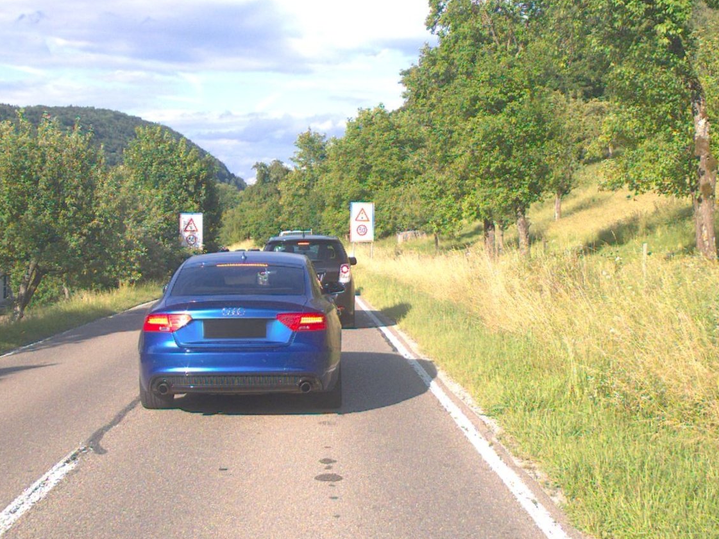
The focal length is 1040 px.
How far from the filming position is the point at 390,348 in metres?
14.9

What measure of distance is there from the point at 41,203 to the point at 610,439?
91.8 feet

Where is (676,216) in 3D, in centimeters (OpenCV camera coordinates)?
(1001, -159, 3294)

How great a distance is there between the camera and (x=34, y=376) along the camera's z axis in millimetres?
12399

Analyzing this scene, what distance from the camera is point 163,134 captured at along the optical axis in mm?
65201

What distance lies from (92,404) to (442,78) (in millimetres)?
25017

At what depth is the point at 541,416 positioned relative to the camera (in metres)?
8.55

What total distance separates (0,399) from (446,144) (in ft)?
79.7

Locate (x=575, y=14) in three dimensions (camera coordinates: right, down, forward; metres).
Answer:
(3.34, -3.77, 16.02)

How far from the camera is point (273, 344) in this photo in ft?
27.8

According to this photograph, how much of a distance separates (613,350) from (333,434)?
329 centimetres

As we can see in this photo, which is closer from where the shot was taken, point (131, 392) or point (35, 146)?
point (131, 392)

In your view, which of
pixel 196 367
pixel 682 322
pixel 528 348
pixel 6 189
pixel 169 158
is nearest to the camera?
pixel 196 367

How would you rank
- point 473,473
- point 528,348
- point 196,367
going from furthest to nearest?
1. point 528,348
2. point 196,367
3. point 473,473

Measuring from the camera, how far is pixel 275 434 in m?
8.20

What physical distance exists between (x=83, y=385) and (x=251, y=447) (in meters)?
4.14

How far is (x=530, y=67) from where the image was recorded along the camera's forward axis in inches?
1332

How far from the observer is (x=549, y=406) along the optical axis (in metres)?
9.12

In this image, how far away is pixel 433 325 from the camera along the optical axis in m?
17.3

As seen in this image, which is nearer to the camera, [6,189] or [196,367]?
[196,367]

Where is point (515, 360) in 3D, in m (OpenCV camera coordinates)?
(1.80, 0.99, 11.96)

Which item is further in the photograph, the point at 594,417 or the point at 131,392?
the point at 131,392

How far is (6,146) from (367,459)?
2768cm
